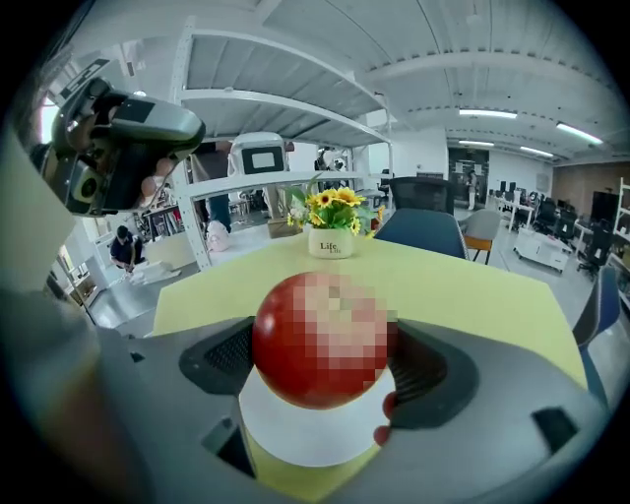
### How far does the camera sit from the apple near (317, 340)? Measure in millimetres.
About 56 millimetres.

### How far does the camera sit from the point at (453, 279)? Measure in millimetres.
About 242 millimetres.

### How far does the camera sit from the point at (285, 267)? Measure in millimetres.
About 353 millimetres.

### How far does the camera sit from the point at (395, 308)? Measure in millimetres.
About 206 millimetres.

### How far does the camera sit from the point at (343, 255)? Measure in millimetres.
About 361 millimetres.

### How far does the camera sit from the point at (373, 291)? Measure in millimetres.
About 247 millimetres.

